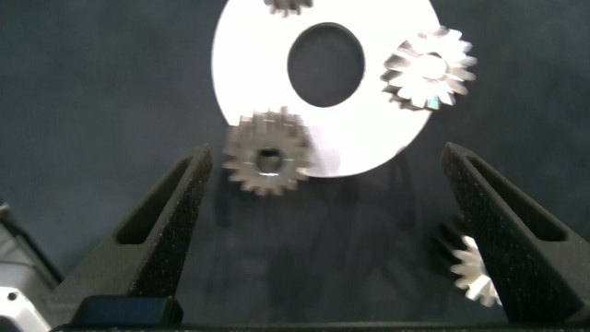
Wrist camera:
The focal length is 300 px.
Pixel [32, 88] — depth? 19.9 cm
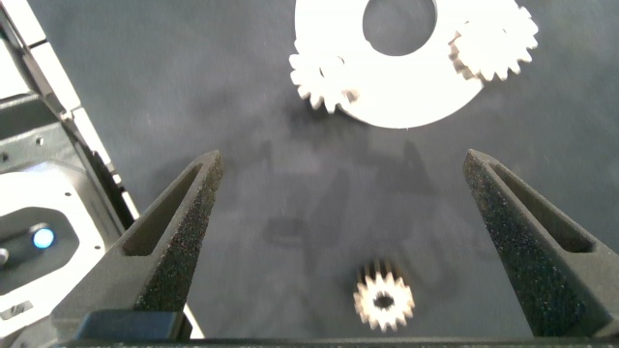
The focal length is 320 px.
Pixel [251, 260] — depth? 25.4 cm
